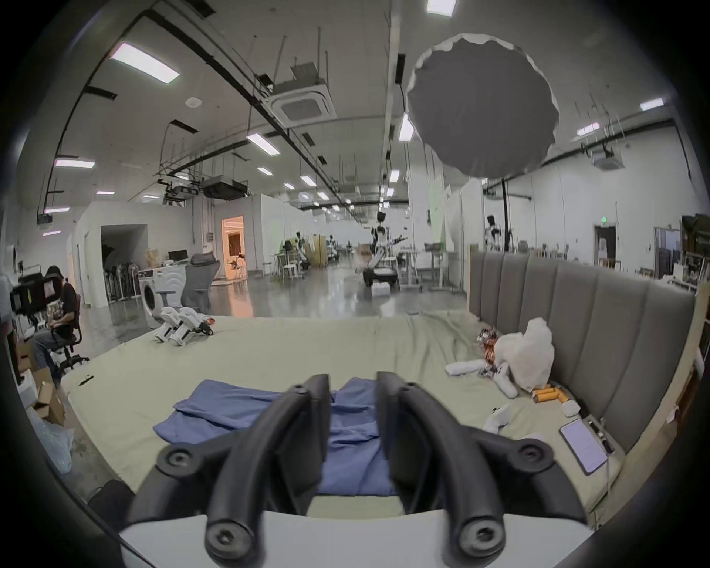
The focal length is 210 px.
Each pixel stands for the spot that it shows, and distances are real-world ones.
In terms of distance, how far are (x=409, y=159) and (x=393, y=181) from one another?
52.61 inches

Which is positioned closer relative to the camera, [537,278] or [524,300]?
[537,278]

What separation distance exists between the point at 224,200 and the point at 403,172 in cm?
649.3

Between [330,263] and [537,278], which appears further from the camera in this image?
[330,263]

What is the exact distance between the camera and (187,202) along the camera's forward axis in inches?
225.46

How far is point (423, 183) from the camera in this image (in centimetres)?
549.8

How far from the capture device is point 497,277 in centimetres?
78.7

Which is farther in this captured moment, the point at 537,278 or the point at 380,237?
the point at 380,237

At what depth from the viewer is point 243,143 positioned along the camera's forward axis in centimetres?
396.6

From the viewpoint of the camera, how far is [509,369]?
1.561 feet

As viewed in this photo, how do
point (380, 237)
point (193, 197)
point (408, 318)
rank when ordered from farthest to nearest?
1. point (193, 197)
2. point (380, 237)
3. point (408, 318)

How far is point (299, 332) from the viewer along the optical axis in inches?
39.27

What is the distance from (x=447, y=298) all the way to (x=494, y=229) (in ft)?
8.06

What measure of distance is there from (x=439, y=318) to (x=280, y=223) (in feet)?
23.04

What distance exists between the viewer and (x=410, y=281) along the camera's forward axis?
405.5 cm

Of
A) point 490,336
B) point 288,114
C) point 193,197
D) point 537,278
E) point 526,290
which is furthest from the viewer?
point 193,197

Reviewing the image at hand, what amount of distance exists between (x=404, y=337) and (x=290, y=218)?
718.1 centimetres

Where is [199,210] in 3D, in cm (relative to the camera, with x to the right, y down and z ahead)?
(-564.7, -269.5, 596.0)

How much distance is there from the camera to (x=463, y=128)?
0.82 m

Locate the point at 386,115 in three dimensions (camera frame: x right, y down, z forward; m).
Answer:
(0.769, -4.207, 4.089)

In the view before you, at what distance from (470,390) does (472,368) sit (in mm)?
100

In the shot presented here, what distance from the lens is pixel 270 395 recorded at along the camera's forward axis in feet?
1.70

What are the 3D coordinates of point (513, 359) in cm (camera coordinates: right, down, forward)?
(43.8, 21.0, 45.3)
